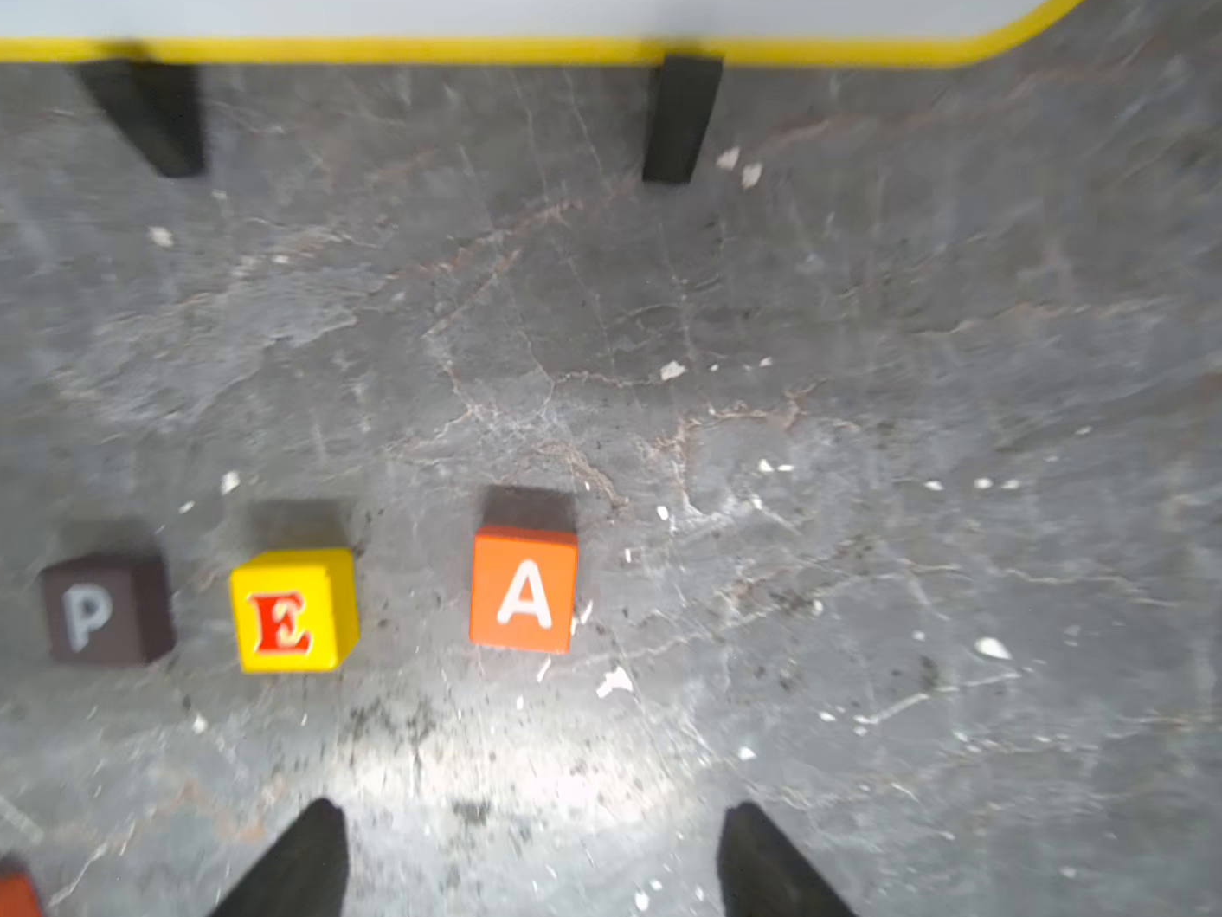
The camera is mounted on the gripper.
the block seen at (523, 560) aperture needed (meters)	0.029
